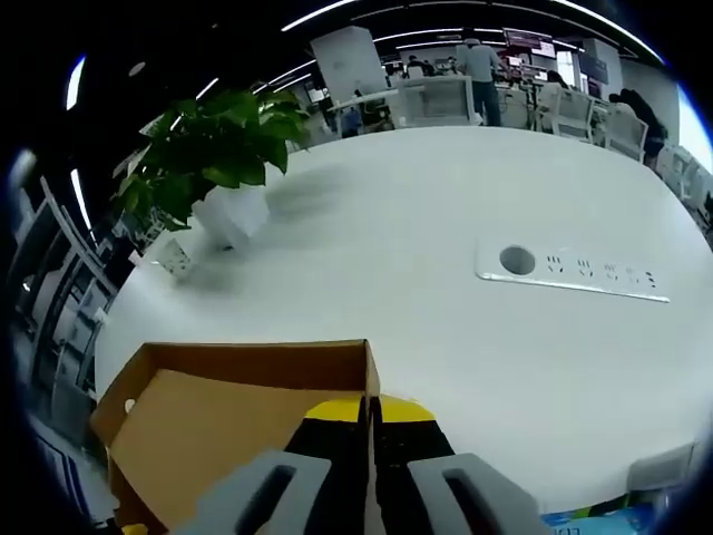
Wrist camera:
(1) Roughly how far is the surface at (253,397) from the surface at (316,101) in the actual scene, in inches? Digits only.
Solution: 219.6
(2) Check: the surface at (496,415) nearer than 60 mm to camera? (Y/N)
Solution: N
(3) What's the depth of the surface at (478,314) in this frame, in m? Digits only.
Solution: 0.192
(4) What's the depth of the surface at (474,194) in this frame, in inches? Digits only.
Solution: 12.1
